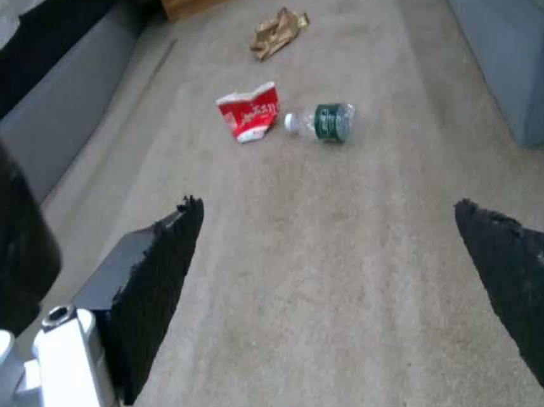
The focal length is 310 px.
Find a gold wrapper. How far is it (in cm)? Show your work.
Location: (278, 31)
Edge pixels: (251, 50), (303, 12)
Span in the image = √((303 − 251)² + (50 − 12)²) = 64 px
Physical span ≈ 22.4 cm
Depth = focal length × physical span / span in the image = 310 × 22.4 / 64 = 108.5 cm
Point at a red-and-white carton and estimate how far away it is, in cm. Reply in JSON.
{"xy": [248, 111], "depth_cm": 77.3}
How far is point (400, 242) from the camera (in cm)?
49.5
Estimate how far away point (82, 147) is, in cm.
107.3
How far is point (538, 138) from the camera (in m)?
0.498
